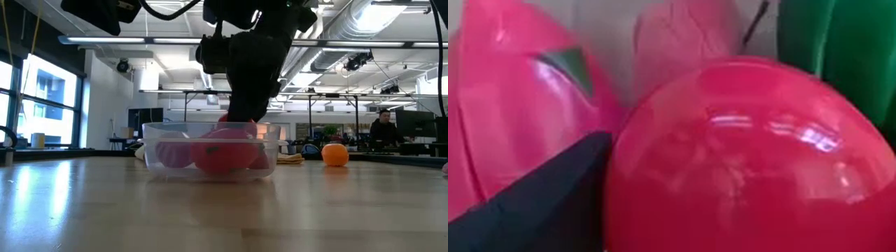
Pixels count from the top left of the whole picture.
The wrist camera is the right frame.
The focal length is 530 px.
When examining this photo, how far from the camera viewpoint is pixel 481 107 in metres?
0.12

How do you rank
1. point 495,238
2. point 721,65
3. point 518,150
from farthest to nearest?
point 518,150 → point 721,65 → point 495,238

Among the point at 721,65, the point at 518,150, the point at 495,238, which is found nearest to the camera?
the point at 495,238

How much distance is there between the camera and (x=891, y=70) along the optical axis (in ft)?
0.31

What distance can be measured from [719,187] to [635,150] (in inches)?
0.62

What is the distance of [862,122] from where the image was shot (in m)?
0.08

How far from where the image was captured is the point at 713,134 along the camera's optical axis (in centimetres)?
8.1

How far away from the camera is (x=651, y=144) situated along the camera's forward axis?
0.279 ft

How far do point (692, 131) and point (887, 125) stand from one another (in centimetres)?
4.3

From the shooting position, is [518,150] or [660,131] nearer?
[660,131]

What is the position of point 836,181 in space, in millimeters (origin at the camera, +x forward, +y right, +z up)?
(78, 24, -8)

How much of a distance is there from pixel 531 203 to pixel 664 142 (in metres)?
0.02

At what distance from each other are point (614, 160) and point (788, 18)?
0.05 meters

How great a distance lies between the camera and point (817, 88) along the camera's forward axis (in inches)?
3.36

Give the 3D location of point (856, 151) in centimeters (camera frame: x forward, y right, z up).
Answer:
(8.0, 2.8, -0.4)

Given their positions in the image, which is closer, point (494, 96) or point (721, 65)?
point (721, 65)

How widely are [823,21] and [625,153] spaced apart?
0.153ft

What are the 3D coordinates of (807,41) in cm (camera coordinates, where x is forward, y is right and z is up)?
(10.5, 2.7, 1.7)

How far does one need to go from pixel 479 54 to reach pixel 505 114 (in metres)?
0.01

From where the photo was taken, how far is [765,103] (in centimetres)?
8.2

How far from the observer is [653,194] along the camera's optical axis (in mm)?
83

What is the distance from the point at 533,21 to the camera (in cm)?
12.4
